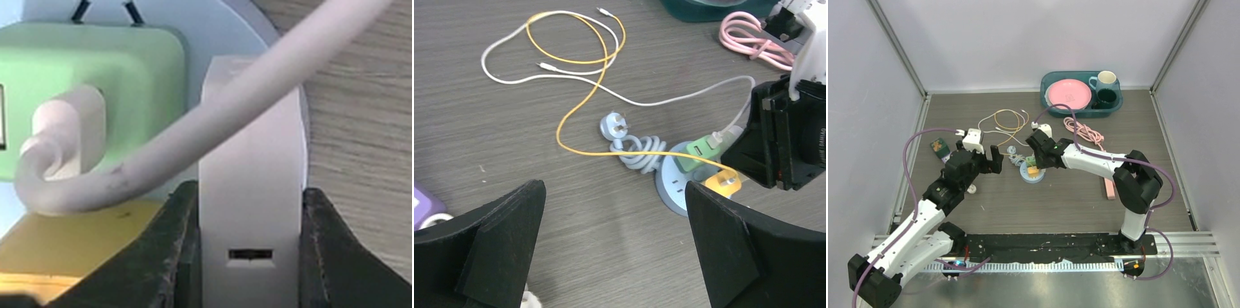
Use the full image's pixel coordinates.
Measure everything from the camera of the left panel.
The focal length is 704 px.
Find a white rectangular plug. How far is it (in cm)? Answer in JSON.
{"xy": [253, 140], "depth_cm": 11.0}
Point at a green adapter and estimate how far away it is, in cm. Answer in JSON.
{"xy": [61, 75], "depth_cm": 12.1}
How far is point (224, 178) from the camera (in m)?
0.112
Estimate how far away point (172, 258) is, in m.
0.103
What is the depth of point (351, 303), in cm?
8.5
